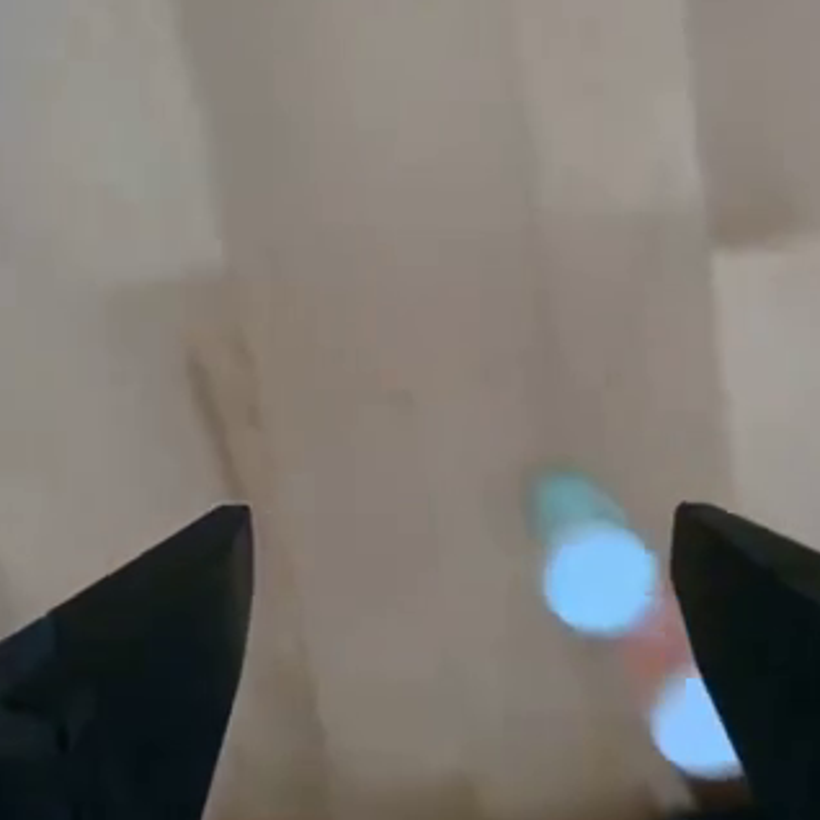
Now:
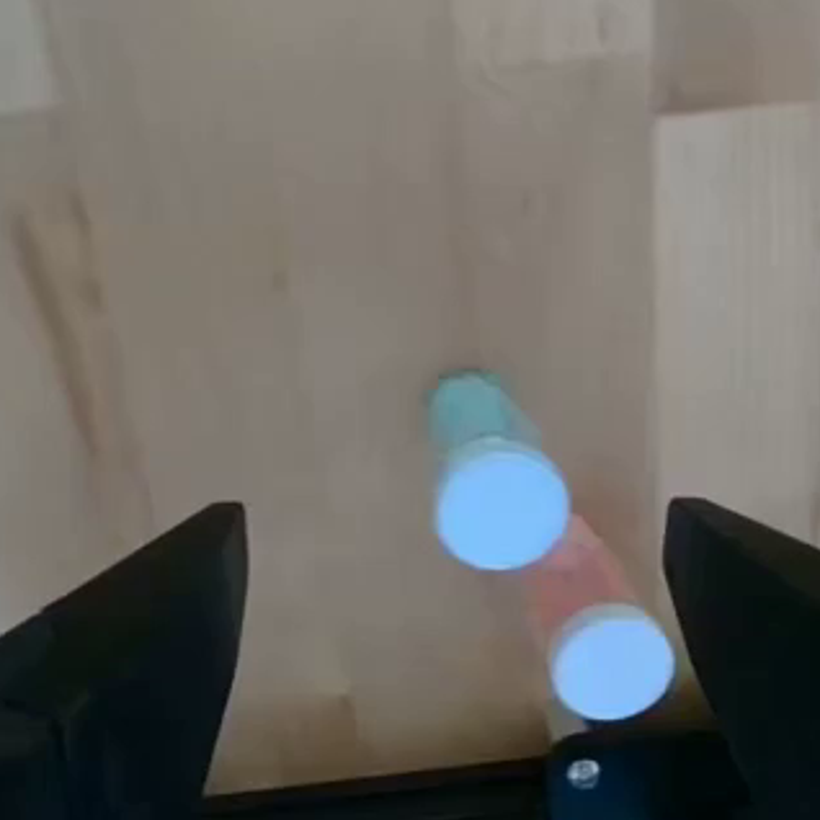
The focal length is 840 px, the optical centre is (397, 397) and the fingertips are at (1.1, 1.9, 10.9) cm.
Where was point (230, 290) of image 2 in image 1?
[364, 409]
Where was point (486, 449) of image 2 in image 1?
[585, 529]
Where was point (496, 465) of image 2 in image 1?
[594, 541]
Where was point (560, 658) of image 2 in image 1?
[660, 717]
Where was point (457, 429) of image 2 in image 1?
[559, 518]
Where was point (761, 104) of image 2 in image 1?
[804, 234]
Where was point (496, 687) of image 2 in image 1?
[604, 768]
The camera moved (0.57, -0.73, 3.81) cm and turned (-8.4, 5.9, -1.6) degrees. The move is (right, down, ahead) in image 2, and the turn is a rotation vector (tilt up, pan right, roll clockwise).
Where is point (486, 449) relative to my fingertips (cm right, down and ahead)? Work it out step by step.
In image 1: (585, 529)
Lens distortion: small
Without the rotation = (585, 529) rotated by (8.4, -5.9, 1.6) degrees = (492, 407)
Disparity in y = 407 − 449 = -42 px
Pixels from centre = 407 − 397 = 10 px
Depth = (focal length × move down − pixels from centre × move ahead) ÷ disparity = (840 × (-0.73) − 10 × 3.81) ÷ (-42) = (-613.2 − 38.1) ÷ (-42) = -651.3 ÷ (-42) = 15.5 cm
Right of the camera = (x − centre x) × depth ÷ focal length = (486 − 397) × 15.5 ÷ 840 = 1.6 cm
Down from the camera = (y − centre y) × depth ÷ focal length = (449 − 397) × 15.5 ÷ 840 = 1.0 cm
From the fingertips = (right, down, depth) − fingertips = (1.6, 1.0, 15.5) − (1.1, 1.9, 10.9) = (0.5, -0.9, 4.6) cm
Between the fingers? no
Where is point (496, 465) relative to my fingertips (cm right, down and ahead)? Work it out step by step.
In image 1: (594, 541)
Lens distortion: small
Without the rotation = (594, 541) rotated by (8.4, -5.9, 1.6) degrees = (500, 419)
Disparity in y = 419 − 465 = -46 px
Pixels from centre = 419 − 397 = 22 px
Depth = (focal length × move down − pixels from centre × move ahead) ÷ disparity = (840 × (-0.73) − 22 × 3.81) ÷ (-46) = (-613.2 − 83.82) ÷ (-46) = -697.02 ÷ (-46) = 15.2 cm
Right of the camera = (x − centre x) × depth ÷ focal length = (496 − 397) × 15.2 ÷ 840 = 1.8 cm
Down from the camera = (y − centre y) × depth ÷ focal length = (465 − 397) × 15.2 ÷ 840 = 1.2 cm
From the fingertips = (right, down, depth) − fingertips = (1.8, 1.2, 15.2) − (1.1, 1.9, 10.9) = (0.7, -0.7, 4.3) cm
Between the fingers? no
